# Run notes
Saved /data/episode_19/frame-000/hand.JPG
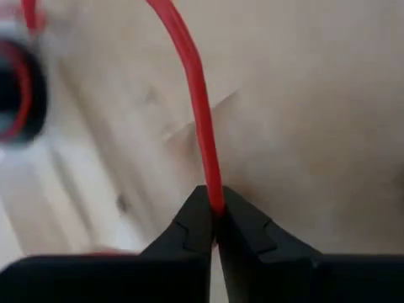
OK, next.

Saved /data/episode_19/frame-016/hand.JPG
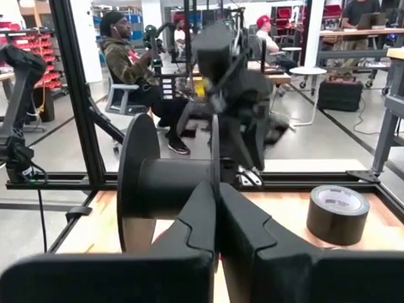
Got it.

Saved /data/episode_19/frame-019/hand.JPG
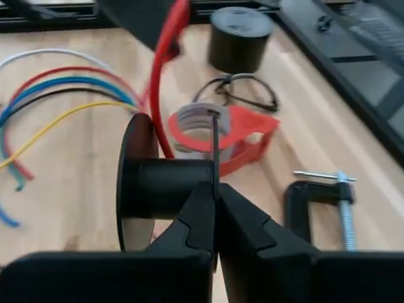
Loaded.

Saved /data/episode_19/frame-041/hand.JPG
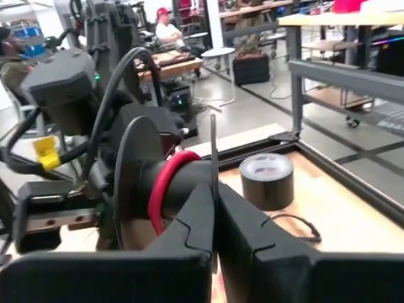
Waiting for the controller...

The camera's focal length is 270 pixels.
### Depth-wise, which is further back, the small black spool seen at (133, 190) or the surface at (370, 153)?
The surface at (370, 153)

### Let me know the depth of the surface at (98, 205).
21.1 centimetres

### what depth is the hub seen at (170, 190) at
12.7 centimetres

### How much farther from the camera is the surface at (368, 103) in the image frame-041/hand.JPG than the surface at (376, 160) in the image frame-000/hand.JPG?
163.0 centimetres

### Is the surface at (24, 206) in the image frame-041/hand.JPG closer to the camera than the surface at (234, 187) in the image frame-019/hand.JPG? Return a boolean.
True

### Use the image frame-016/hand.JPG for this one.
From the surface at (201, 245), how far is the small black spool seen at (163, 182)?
6.8 centimetres

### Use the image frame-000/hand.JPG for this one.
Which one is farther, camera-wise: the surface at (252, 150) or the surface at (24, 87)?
The surface at (24, 87)

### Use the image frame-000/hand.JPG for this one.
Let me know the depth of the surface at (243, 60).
10.8 centimetres

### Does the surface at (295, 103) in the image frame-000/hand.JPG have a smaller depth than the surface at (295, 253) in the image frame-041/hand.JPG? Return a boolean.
False

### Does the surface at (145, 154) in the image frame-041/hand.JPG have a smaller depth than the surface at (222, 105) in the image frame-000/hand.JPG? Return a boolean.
False

